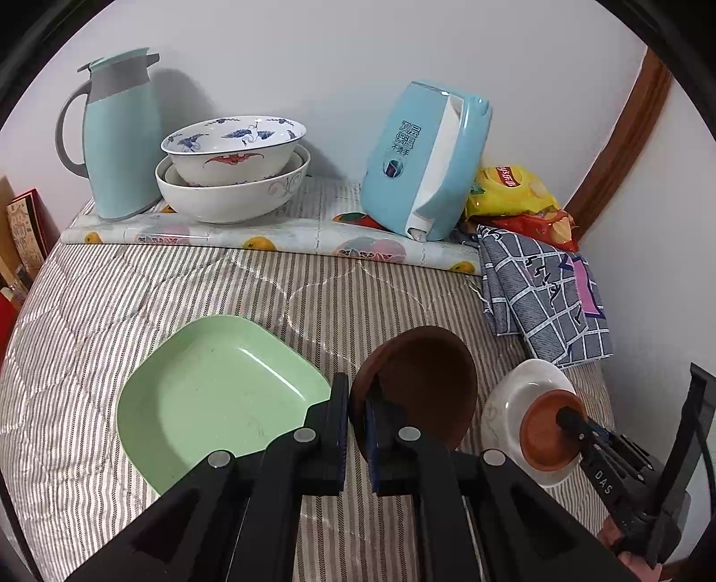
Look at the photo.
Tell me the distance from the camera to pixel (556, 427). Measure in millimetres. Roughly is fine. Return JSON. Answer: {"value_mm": 176}
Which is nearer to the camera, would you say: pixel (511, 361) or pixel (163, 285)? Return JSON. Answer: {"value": "pixel (163, 285)"}
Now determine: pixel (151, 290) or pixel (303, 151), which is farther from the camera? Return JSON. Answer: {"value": "pixel (303, 151)"}
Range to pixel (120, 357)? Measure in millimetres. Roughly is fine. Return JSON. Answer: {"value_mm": 183}
